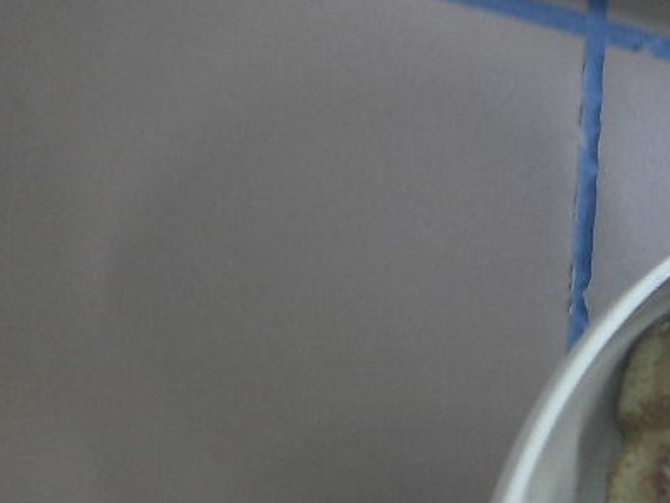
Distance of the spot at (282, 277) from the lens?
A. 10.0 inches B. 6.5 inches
A.

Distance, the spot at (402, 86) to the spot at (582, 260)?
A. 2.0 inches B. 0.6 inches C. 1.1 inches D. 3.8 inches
D.

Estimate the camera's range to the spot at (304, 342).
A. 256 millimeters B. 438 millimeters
A.

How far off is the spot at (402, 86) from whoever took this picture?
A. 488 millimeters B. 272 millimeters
B.

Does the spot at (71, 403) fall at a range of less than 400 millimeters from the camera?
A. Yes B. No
A.

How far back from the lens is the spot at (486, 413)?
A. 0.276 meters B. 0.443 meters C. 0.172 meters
A.

